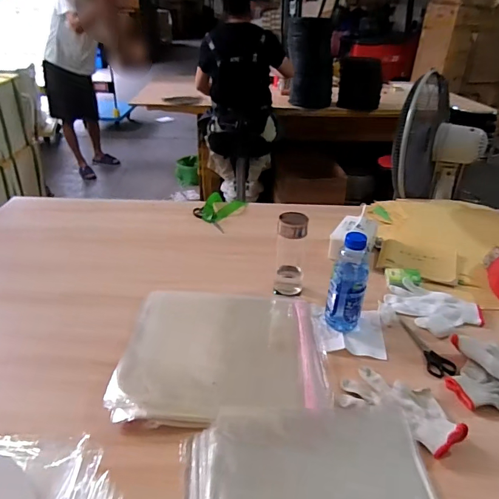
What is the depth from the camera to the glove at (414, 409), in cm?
65.0
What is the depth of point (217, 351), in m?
0.747
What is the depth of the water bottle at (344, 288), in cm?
77.7
